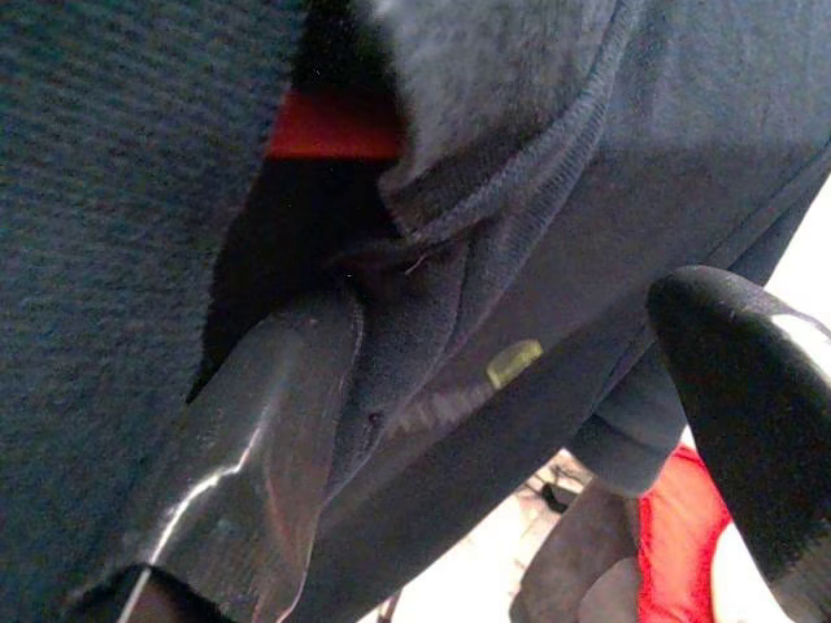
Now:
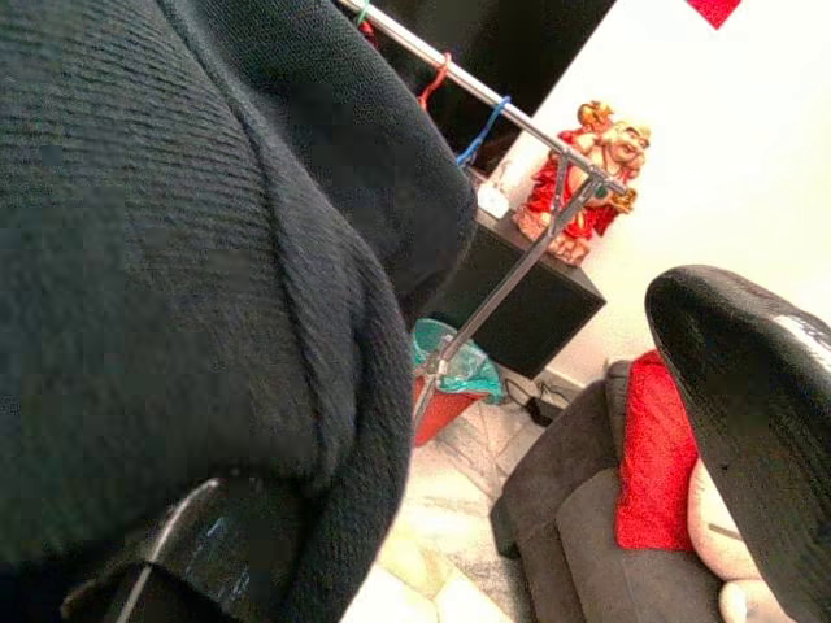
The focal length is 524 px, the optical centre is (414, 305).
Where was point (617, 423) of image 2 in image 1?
[631, 509]
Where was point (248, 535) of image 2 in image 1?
on the gripper
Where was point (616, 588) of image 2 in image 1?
out of view
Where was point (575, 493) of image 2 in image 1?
[595, 586]
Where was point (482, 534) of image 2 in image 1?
out of view
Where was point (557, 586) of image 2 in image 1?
out of view
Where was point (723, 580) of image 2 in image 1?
out of view
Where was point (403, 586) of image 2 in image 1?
out of view
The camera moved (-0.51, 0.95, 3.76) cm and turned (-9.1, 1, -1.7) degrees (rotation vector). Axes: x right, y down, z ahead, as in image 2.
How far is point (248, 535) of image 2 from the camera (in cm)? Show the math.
In image 1: it moves with the camera, so can't triangulate
Estimated depth ≈ 6.1 cm
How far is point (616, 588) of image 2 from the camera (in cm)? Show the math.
In image 1: out of view, so can't triangulate
Estimated depth ≈ 86.2 cm
